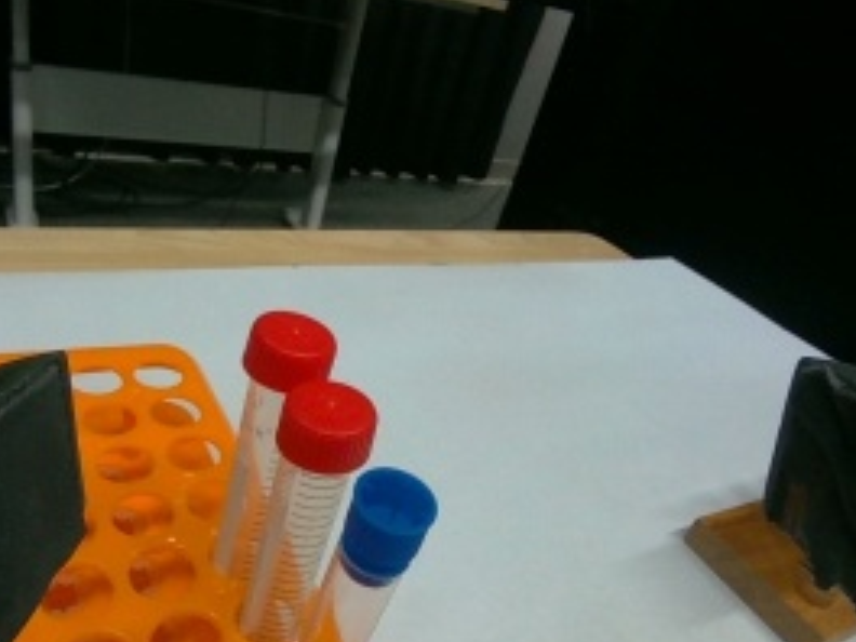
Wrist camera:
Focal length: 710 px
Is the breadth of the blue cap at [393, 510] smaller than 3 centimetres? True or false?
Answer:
true
